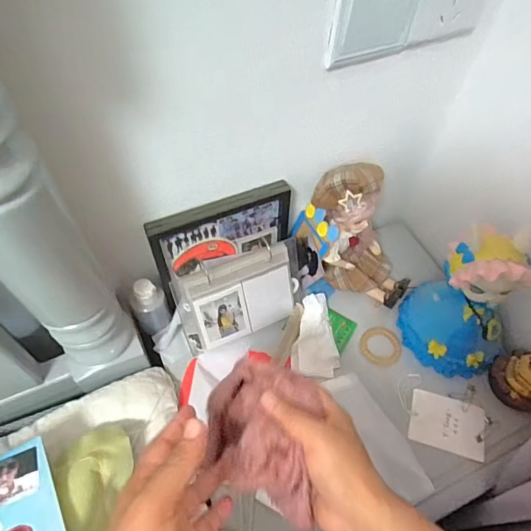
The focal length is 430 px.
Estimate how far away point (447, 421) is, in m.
0.55
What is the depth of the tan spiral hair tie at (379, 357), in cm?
60.7
